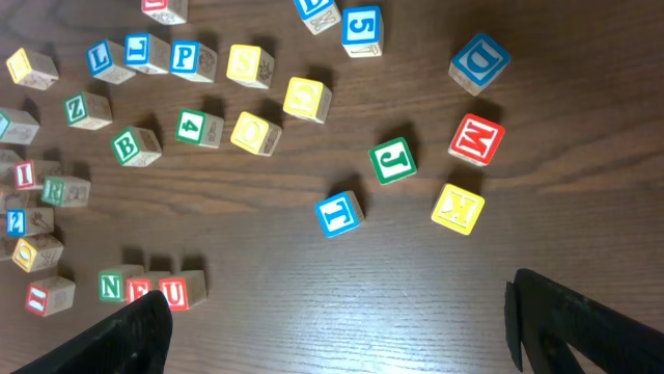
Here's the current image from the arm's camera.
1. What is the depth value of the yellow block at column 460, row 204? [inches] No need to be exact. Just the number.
10
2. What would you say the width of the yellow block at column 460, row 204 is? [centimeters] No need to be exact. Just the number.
3
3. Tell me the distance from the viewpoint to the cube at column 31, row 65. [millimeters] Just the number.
370
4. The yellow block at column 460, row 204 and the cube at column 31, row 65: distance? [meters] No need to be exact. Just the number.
0.47
